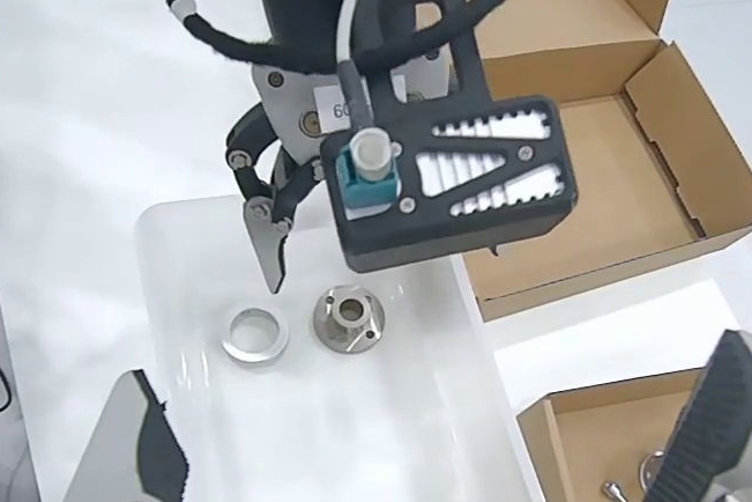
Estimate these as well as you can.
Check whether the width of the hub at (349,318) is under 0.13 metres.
yes

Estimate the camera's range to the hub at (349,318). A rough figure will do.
Estimated at 43 centimetres.

